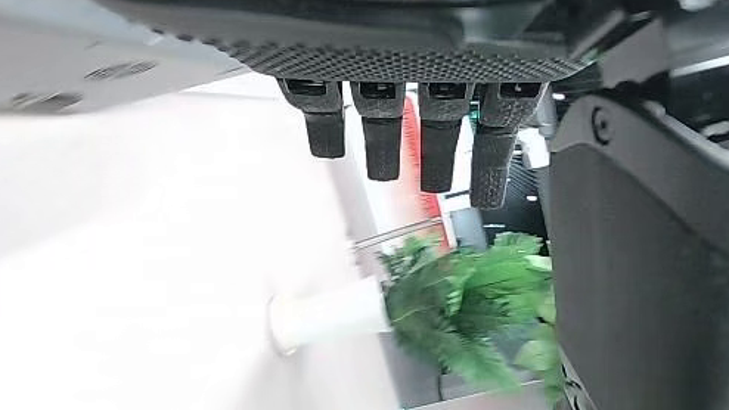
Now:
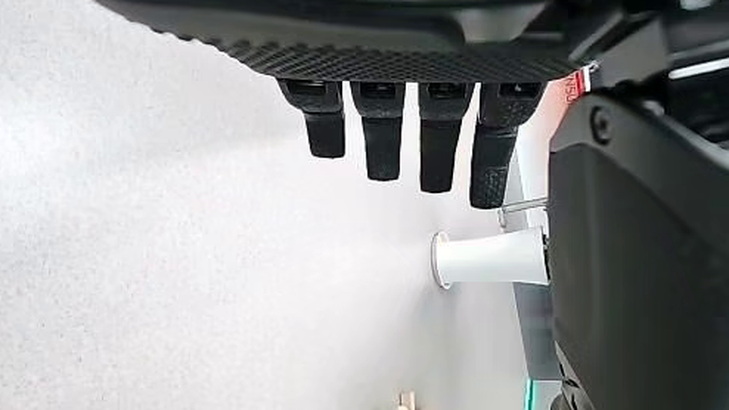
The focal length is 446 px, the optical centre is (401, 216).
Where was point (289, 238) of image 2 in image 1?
[52, 372]
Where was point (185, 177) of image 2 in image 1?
out of view
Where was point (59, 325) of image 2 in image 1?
out of view
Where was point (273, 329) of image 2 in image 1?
out of view
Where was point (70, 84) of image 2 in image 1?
out of view
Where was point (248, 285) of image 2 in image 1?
out of view
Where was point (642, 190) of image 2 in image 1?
on the gripper
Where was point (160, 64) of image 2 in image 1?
out of view
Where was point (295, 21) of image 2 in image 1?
on the gripper
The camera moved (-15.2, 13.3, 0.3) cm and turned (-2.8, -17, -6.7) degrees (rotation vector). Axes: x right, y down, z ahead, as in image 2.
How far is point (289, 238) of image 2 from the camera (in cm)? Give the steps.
Same point in image 1: (52, 372)
Lens distortion: small
With the camera's turn undone = (52, 372) rotated by (2.8, 17, 6.7) degrees = (221, 298)
Parallax in x = 221 − 289 = -68 px
Pixels from centre = 221 − 401 = -180 px
Depth = (focal length × move right − pixels from centre × move ahead) ÷ parallax = (446 × (-15.2) − (-180) × 0.3) ÷ (-68) = (-6779.2 − (-54)) ÷ (-68) = -6725.2 ÷ (-68) = 98.9 cm
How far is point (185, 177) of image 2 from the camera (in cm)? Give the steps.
Same point in image 1: out of view, so can't triangulate
Estimated depth ≈ 74.8 cm
